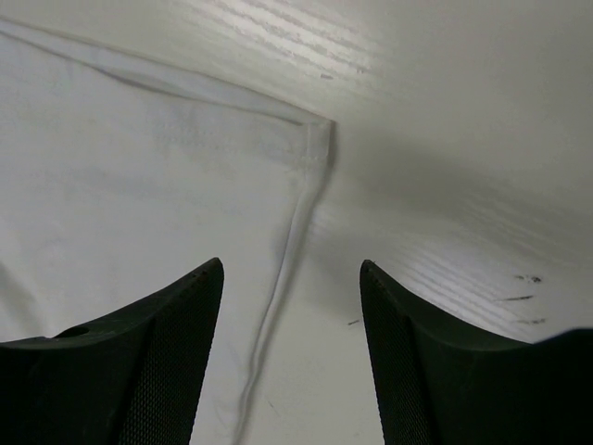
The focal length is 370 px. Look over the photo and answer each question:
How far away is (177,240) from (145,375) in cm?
13.9

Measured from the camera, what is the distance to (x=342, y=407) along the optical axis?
0.222m

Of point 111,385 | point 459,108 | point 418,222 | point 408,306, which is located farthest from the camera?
point 418,222

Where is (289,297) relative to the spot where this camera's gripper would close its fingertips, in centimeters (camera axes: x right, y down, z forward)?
(-0.3, 2.4, 5.2)

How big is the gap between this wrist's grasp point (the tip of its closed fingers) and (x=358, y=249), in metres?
0.042

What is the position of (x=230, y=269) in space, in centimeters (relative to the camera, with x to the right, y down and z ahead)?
(-4.2, 2.8, 20.6)

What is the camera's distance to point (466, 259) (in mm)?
162

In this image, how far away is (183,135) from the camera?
0.181 metres

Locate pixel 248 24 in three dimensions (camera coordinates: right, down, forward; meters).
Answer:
(-0.023, -0.082, 0.151)

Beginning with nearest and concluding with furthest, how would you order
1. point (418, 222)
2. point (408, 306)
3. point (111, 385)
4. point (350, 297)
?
point (111, 385) < point (408, 306) < point (418, 222) < point (350, 297)

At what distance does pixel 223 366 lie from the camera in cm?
24.2

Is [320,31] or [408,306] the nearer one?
[408,306]

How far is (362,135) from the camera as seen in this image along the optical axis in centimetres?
15.5

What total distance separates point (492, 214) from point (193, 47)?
0.490 ft

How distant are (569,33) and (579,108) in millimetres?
25

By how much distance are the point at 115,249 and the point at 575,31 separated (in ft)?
0.808

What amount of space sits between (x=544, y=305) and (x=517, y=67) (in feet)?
0.333

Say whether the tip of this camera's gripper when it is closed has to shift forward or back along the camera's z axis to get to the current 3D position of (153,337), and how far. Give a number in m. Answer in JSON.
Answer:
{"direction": "back", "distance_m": 0.069}

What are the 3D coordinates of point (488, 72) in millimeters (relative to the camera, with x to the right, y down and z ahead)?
(67, -54, 132)

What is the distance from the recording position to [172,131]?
0.182 m

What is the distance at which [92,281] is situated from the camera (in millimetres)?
244

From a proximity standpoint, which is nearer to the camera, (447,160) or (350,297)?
(447,160)

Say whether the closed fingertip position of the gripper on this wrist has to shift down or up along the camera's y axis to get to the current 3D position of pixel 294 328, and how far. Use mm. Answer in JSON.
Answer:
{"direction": "down", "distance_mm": 43}

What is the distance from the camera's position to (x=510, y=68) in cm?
12.9

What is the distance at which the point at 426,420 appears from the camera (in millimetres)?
68

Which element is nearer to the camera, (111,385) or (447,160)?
(111,385)

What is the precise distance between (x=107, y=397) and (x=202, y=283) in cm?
5.6
